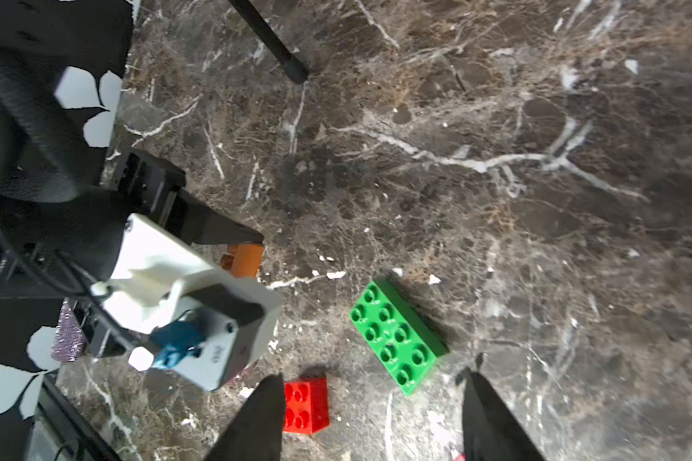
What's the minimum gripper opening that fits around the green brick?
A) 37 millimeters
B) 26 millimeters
A) 37 millimeters
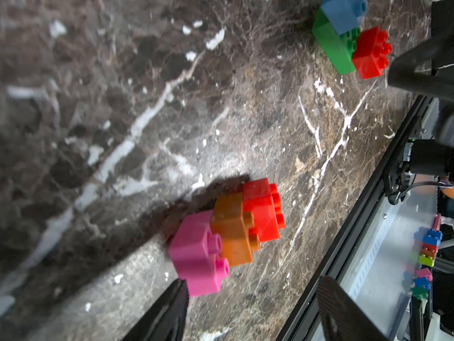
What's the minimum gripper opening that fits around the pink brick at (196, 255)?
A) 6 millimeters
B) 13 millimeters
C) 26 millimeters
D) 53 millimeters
C) 26 millimeters
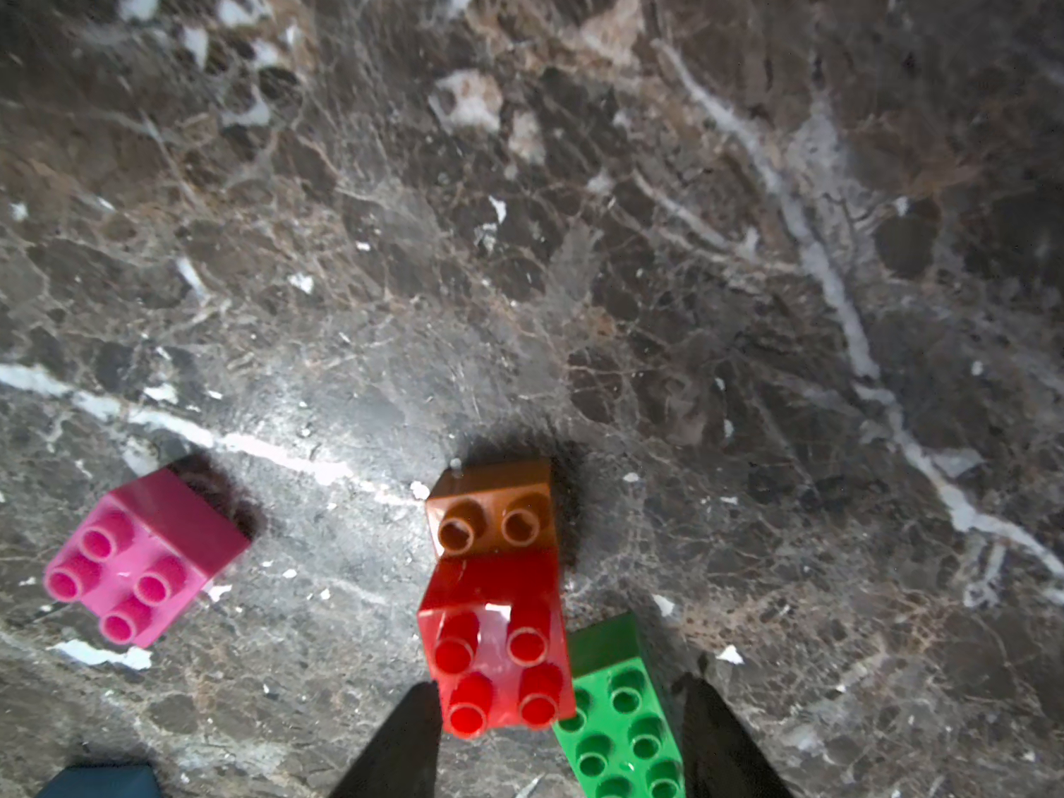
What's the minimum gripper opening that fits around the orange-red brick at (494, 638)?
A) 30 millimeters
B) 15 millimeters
A) 30 millimeters
